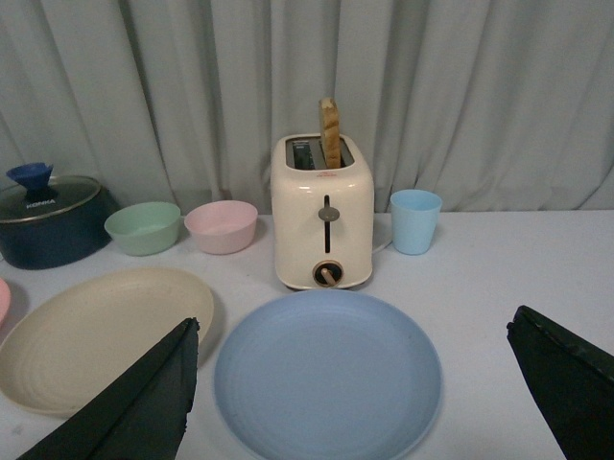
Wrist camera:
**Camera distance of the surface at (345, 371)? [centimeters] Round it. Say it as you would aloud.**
Forty centimetres.

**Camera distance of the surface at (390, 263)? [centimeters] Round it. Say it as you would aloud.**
Fifty-eight centimetres.

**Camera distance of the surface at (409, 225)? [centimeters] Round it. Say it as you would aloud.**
Fifty-seven centimetres.

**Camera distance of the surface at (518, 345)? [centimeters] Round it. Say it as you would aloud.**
Ten centimetres.

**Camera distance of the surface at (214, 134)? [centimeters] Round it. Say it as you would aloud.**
Sixty-two centimetres.

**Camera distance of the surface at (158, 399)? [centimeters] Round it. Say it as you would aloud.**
Eight centimetres.

